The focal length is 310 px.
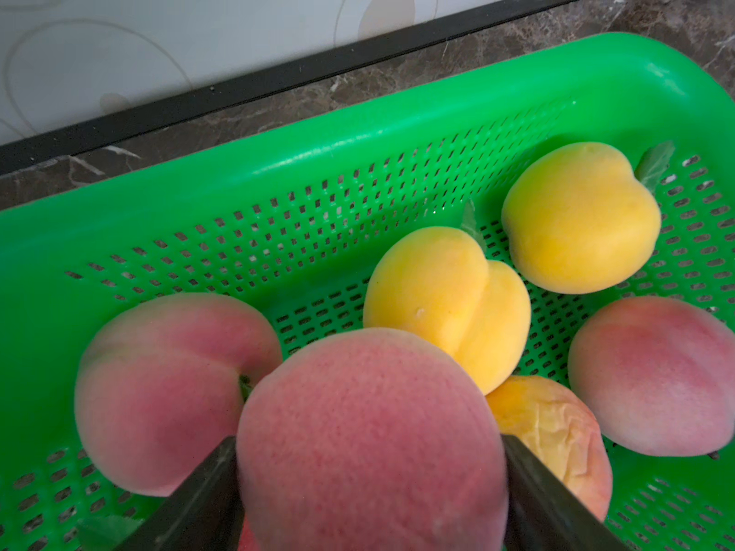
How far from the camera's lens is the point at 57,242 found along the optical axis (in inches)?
3.81

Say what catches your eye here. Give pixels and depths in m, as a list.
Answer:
- pink peach [371, 444]: 0.070 m

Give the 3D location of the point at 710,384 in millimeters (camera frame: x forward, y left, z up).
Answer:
(147, -164, -49)

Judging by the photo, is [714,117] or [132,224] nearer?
[132,224]

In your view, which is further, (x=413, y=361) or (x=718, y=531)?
(x=718, y=531)

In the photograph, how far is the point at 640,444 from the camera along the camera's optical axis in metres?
0.164

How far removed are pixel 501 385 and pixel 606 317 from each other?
0.270ft

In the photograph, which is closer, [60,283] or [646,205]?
[60,283]

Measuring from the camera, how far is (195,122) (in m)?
0.210

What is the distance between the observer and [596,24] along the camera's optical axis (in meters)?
0.295

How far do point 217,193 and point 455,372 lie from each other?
0.095 meters

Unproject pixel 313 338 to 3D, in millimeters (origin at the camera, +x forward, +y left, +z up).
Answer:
(190, 33, -36)

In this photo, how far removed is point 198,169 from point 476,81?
115mm

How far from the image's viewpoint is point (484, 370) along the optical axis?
13.5 centimetres

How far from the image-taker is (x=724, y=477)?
17.8 cm

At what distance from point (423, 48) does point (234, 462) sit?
0.960 ft

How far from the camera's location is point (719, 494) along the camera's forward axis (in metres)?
0.175

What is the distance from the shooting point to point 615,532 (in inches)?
7.07
